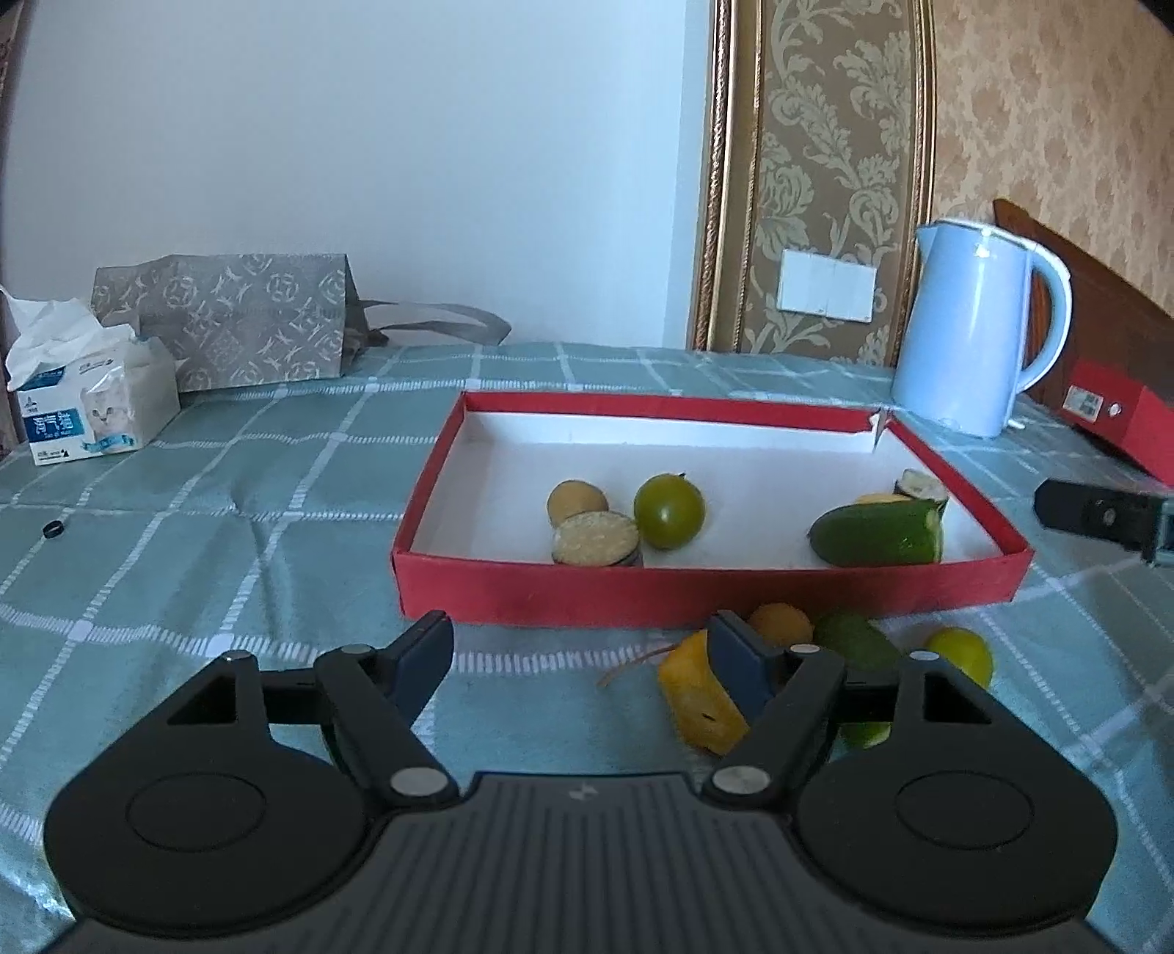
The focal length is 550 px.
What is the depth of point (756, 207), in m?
0.663
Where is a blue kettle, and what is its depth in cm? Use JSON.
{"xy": [960, 365], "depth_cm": 48.4}
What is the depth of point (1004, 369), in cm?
47.0
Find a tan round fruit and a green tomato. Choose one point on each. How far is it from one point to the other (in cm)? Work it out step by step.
Tan round fruit: at (577, 492), depth ≈ 26.2 cm
Green tomato: at (670, 508), depth ≈ 25.4 cm
Difference across the image ≈ 4.4 cm
Depth difference = 26.2 - 25.4 = 0.8 cm
Straight-line distance = √(difference across the image² + depth difference²) = √(4.4² + 0.8²) = 4.5 cm
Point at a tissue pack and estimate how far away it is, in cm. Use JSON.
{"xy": [132, 376], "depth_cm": 31.1}
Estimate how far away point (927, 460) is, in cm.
32.9
